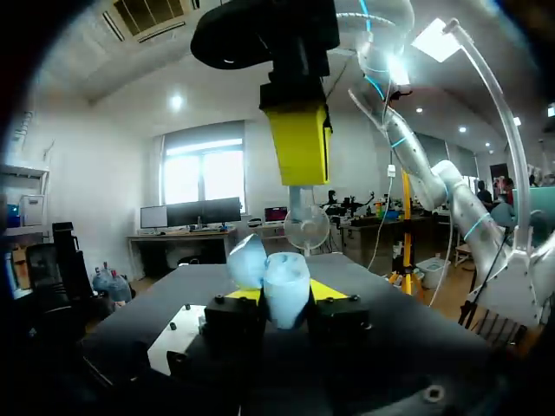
> Guess how far the pale blue earbud case at (277, 274) is from the lens. Give it in m. Tell me briefly.
That's 0.10 metres.
> what is distance of the surface at (168, 99) to the camera
Give it in m. Tell me briefly.
The camera is 1.78 metres from the surface at (168, 99).
> Does the surface at (203, 140) fall at a range of less than 5 metres from the camera? Yes or no?
yes
> Give the depth of the surface at (237, 189) relative to the camera. Give it in m. Tell me briefly.
2.82 metres.
> Which is at less depth: the surface at (253, 170) or the surface at (173, 83)? Tell me briefly.
The surface at (173, 83), it seems.
> Please estimate how far the surface at (442, 212) lies from the pale blue earbud case at (277, 274). Give it in m. Tell me briefly.
Roughly 2.63 metres in a straight line.
